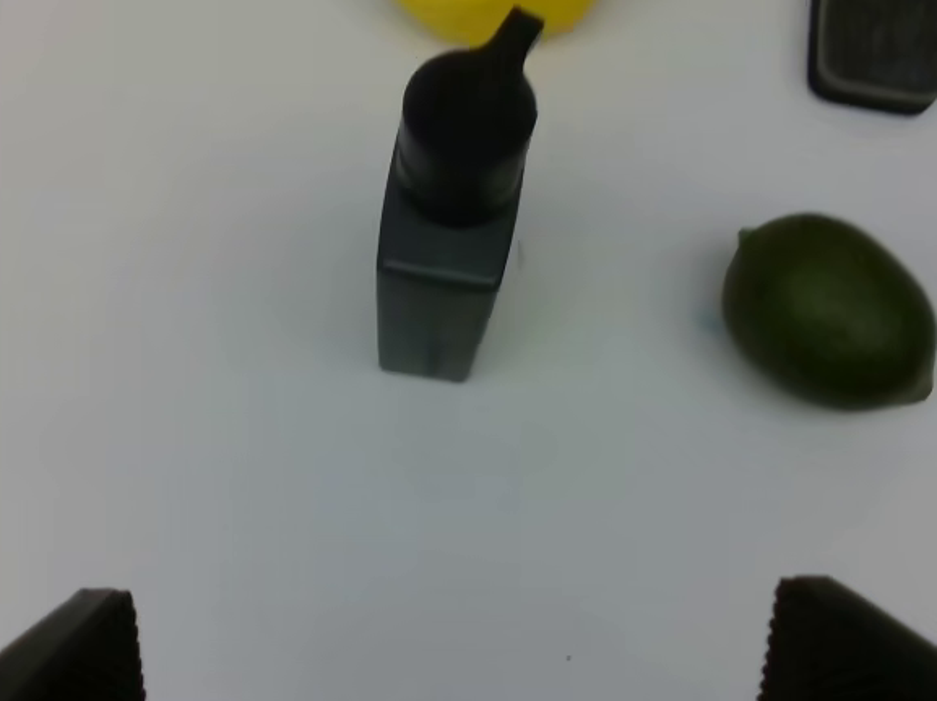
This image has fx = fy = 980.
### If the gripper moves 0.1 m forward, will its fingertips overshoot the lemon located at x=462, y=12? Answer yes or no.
No.

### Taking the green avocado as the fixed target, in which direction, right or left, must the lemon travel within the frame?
Right.

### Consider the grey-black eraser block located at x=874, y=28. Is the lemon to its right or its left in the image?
Left.

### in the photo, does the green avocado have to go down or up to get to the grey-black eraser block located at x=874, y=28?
Up.

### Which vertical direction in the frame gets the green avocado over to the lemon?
Up.

